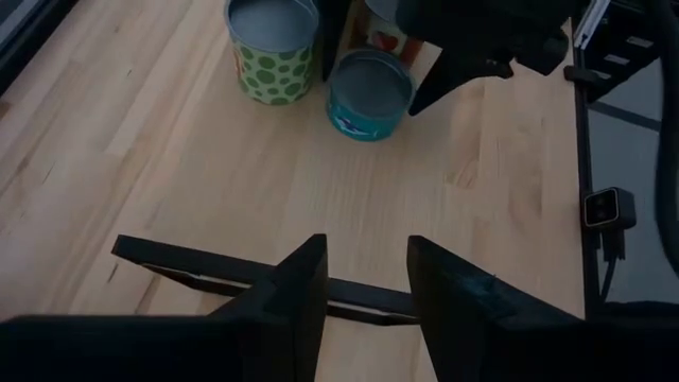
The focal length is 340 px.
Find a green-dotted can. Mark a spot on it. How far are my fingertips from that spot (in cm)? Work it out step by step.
Where the fingertips would meet: pixel (373, 254), depth ≈ 11.0 cm
Green-dotted can: pixel (272, 24), depth ≈ 23.4 cm
Forward = object depth - fingertip depth = 23.4 - 11.0 = 12.4 cm
Right of the fingertips ≈ -5.8 cm
Down from the fingertips ≈ -13.5 cm
Straight-line distance = √(forward² + right² + down²) = √(12.4² + (-5.8)² + (-13.5)²) = 19.2 cm
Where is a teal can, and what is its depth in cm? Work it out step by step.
Location: (371, 96)
Edge pixels: (348, 135), (388, 55)
Size in pixels = √((388 - 348)² + (135 - 55)²) = 89 px
Actual size ≈ 7.0 cm
Distance = focal length · actual size / size in pixels = 340 · 7.0 / 89 = 26.7 cm
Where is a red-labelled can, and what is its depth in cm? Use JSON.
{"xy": [376, 32], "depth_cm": 25.8}
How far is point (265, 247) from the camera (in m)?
0.23
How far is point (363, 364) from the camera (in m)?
0.35
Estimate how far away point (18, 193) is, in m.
0.35
